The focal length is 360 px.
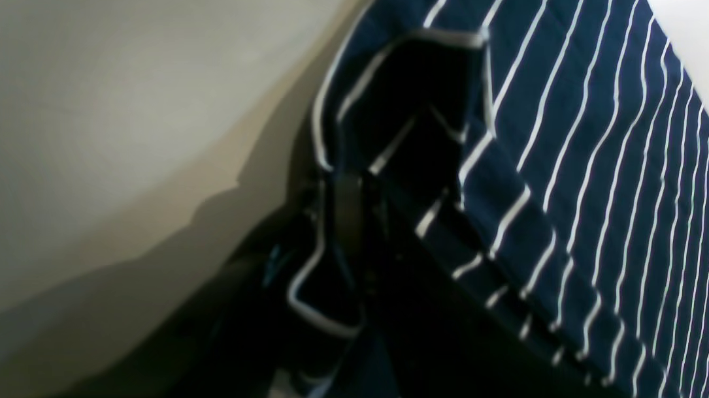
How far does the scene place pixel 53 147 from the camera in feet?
0.26

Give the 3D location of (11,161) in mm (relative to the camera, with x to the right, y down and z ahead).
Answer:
(-78, -9, 76)

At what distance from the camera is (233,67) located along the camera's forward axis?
10.6cm

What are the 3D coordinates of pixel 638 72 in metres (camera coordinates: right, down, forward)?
(0.197, -0.088, 0.257)

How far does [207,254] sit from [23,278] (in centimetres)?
3.9

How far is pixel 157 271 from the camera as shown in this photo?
0.09 m

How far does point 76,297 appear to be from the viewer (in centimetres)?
7.9

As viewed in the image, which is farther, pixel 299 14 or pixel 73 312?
pixel 299 14

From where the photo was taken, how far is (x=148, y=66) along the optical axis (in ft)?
0.30

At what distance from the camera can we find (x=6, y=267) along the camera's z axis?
0.239 feet

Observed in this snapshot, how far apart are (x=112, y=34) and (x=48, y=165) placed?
0.123ft

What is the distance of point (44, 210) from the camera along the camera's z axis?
0.08 meters

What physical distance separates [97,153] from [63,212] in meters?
0.02

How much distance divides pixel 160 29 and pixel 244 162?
4.2cm

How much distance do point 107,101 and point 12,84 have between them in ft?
0.06

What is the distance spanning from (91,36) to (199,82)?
27 millimetres

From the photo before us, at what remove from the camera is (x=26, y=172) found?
77 millimetres

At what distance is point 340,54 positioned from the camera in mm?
122

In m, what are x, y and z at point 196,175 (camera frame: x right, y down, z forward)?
(-0.044, -0.006, 0.096)

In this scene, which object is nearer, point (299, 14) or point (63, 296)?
point (63, 296)
